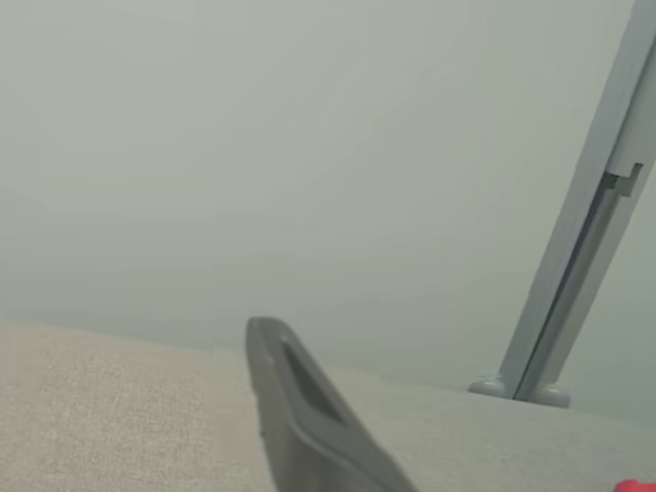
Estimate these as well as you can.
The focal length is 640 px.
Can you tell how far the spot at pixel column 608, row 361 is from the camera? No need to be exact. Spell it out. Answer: eighty-four centimetres
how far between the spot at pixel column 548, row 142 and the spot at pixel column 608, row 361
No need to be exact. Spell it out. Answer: twenty-seven centimetres
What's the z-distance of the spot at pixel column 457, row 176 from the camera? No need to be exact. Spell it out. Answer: seventy-four centimetres
